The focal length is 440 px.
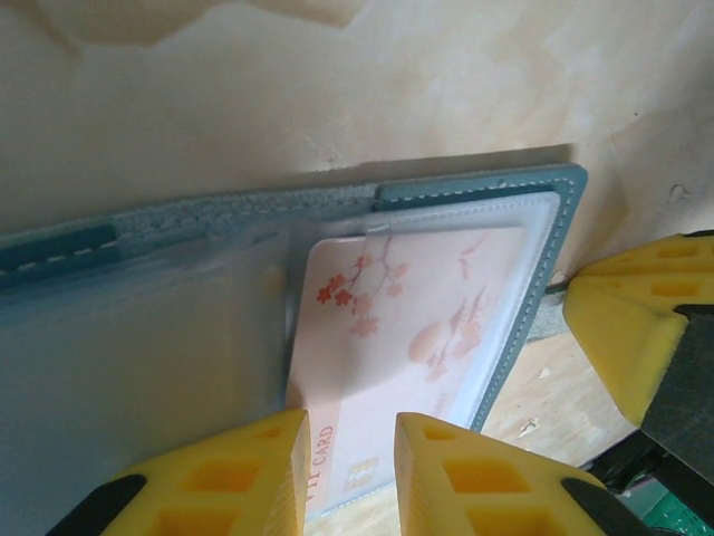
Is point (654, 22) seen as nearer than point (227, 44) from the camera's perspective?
No

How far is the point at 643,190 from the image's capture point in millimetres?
131

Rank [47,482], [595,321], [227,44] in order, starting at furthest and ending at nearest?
1. [595,321]
2. [47,482]
3. [227,44]

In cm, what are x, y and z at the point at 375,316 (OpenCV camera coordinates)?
(0.5, 0.9, 9.1)

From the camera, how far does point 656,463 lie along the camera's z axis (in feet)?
1.163

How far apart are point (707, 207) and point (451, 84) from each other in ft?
0.472

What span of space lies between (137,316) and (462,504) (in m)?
0.056

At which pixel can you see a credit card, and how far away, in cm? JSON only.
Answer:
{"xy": [413, 323], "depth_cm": 9.8}

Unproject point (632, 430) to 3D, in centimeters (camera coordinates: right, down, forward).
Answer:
(21.0, 11.8, 32.3)

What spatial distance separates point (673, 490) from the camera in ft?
1.135

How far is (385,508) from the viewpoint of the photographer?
17.0 centimetres

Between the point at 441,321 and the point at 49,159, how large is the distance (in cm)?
8.0

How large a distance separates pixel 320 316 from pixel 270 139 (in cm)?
3.5

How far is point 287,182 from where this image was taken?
72 mm

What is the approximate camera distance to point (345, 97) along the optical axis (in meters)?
0.068

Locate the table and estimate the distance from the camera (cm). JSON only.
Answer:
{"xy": [336, 78], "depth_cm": 6.6}

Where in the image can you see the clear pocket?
(541, 222)

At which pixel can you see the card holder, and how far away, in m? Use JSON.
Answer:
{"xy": [480, 188], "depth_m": 0.089}

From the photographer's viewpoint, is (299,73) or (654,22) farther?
(654,22)

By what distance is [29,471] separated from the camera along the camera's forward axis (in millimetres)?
77

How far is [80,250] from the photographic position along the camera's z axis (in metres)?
0.061
